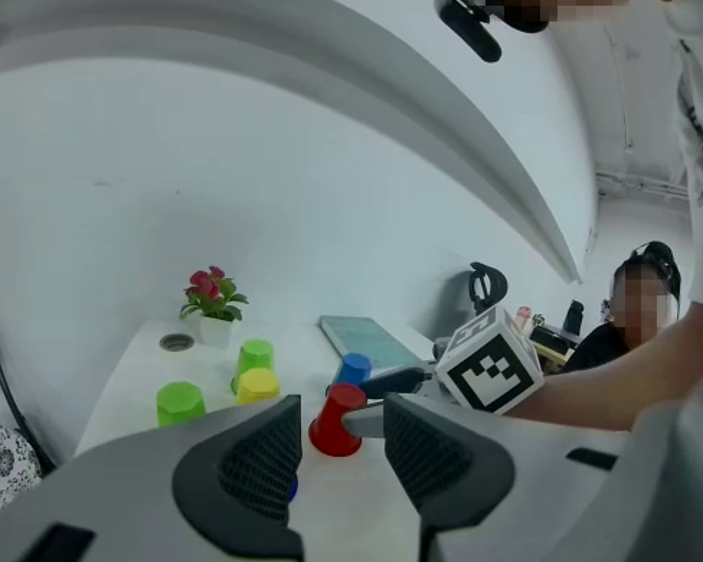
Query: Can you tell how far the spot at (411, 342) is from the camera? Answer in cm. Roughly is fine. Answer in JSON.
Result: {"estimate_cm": 65}
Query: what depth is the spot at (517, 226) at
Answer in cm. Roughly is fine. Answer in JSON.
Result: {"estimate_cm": 107}
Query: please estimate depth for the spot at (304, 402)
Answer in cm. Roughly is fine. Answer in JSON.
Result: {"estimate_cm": 31}
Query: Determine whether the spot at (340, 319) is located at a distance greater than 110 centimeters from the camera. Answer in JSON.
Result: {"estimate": false}
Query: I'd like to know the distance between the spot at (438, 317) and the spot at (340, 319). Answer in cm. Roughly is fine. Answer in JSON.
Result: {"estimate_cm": 50}
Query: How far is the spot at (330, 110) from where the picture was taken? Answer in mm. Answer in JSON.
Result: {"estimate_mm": 457}
